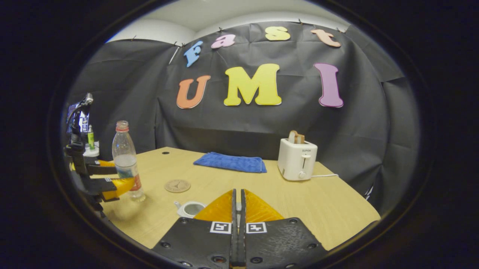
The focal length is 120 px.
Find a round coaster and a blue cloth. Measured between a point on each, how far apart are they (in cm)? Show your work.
Round coaster: pixel (178, 185), depth: about 34.5 cm
Blue cloth: pixel (213, 160), depth: about 61.3 cm
Difference in the image plane: about 9.1 cm
Depth difference = 61.3 - 34.5 = 26.8 cm
Distance = sqrt(difference in the image plane^2 + depth difference^2) = sqrt(9.1^2 + 26.8^2) = 28.3 cm
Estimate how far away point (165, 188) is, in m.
0.308
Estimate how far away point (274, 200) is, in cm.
30.2
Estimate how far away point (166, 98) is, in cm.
87.0
